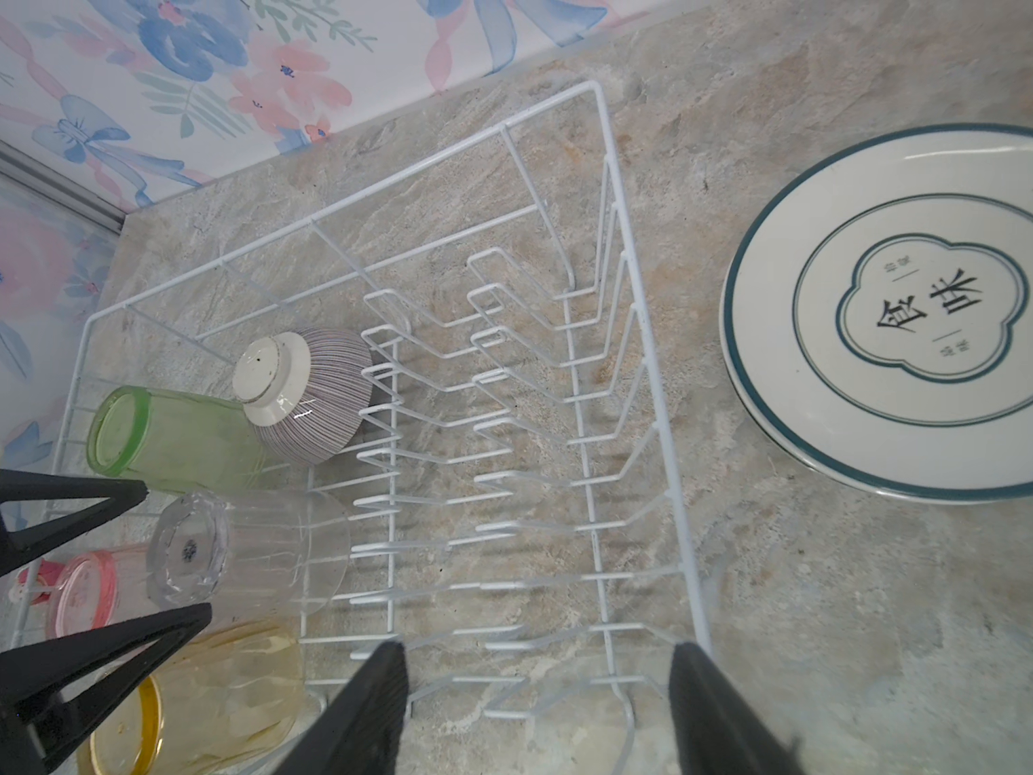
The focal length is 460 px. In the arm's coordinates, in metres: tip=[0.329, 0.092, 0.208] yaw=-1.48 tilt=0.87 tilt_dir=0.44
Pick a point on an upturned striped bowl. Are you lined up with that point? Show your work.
Upturned striped bowl: pixel (311, 395)
Spot straight below the gripper: (659, 607)
Gap right in the image: about -0.224 m
Gap up in the image: about 0.132 m
Image right, in the arm's axes = (cos(yaw), sin(yaw)) = (cos(-1.48), sin(-1.48)) = (0.091, -0.996)
Image up, in the arm's axes = (-sin(yaw), cos(yaw)) = (0.996, 0.091)
Move = gap right * image right + gap up * image up = -0.224 * (0.091, -0.996) + 0.132 * (0.996, 0.091) = (0.111, 0.235) m
Goal = tip + move = (0.329, 0.092) + (0.111, 0.235) = (0.440, 0.327) m
Distance to move = sqrt(0.111^2 + 0.235^2) = 0.260 m
Lined up (within 0.02 m)? 0.260 >= 0.02, so no
